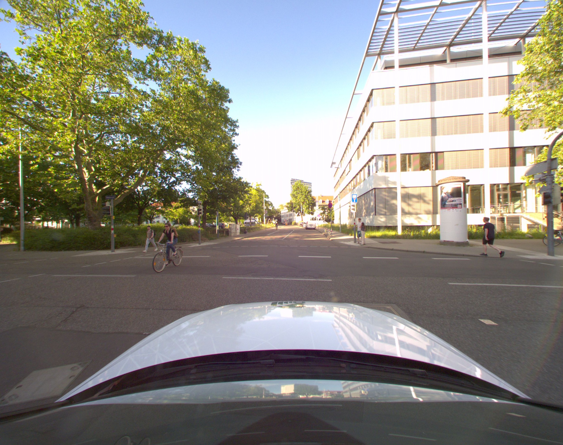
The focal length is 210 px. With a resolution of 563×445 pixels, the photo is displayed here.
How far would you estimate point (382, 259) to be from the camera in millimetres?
8755

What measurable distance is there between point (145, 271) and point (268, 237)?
15.7 metres

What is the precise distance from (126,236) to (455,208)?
2194 centimetres

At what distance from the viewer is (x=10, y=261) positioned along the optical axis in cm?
1155

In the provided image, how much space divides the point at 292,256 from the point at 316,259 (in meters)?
1.31

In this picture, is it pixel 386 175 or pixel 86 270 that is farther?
pixel 386 175

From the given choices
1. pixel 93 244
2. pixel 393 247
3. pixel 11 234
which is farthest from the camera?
pixel 11 234

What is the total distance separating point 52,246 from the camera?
14.0 m

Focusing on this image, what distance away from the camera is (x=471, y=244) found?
41.6 ft

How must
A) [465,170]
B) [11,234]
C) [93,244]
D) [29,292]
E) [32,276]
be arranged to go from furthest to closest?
[11,234], [465,170], [93,244], [32,276], [29,292]

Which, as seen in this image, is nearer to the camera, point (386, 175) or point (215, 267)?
point (215, 267)

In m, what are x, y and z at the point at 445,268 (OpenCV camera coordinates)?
(5.18, 1.50, 6.82)

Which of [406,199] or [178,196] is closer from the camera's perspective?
[406,199]

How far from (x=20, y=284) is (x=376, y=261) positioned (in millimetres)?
11500

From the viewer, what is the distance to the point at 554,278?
18.0 ft

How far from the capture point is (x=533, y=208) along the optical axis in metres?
22.7

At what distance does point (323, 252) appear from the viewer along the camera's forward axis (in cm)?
1069

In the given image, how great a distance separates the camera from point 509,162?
27.0m

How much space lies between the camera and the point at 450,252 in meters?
10.3

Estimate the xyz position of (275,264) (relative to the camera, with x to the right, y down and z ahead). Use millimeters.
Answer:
(-356, 1586, 7811)

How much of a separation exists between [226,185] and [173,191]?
799 centimetres

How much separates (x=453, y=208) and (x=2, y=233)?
42709 mm

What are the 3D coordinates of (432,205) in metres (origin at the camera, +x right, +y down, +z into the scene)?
(16.17, -1.69, 23.14)
